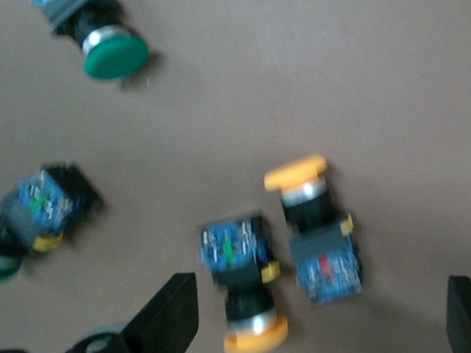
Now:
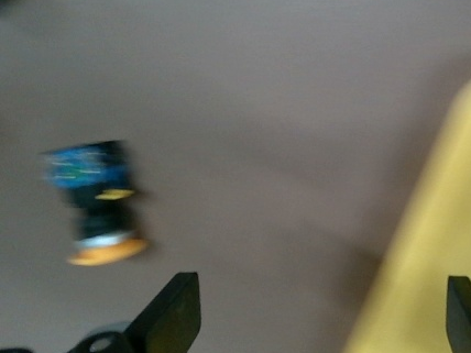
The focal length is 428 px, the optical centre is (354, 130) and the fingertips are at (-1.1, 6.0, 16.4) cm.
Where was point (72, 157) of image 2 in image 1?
[220, 233]
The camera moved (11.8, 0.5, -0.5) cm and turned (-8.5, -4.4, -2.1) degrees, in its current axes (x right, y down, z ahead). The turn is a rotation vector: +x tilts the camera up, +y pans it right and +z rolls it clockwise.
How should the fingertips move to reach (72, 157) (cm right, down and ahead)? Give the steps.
Match in image 1: (220, 233)
Lens distortion: small
Corrected for the turn = (220, 233) rotated by (8.5, 4.4, 2.1) degrees = (256, 162)
Shift in x = 256 - 72 = 184 px
Pixels from centre = 256 - 354 = -98 px
Depth = (focal length * move right - pixels from centre * move ahead) / shift = (428 * 11.8 - (-98) * (-0.5)) / 184 = (5050.4 - 49) / 184 = 5001.4 / 184 = 27.2 cm
Right of the camera ~ -18.2 cm
Down from the camera ~ 1.8 cm
Offset = (right, down, depth) - fingertips = (-18.2, 1.8, 27.2) - (-1.1, 6.0, 16.4) = (-17.1, -4.2, 10.8) cm
Between the fingers? no
